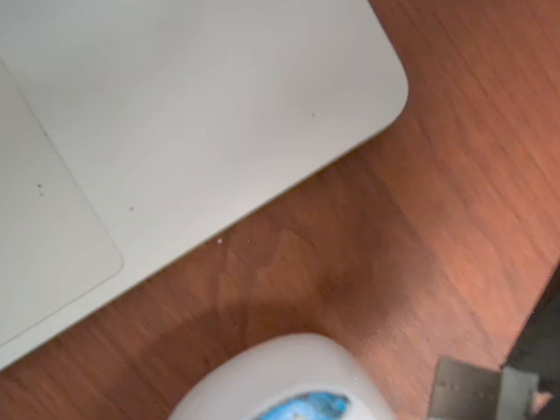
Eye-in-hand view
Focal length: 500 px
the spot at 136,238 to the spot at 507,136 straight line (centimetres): 10.8
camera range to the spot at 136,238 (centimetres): 13.0
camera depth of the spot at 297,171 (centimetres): 13.4
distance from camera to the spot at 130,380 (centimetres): 13.3
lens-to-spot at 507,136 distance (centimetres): 14.9
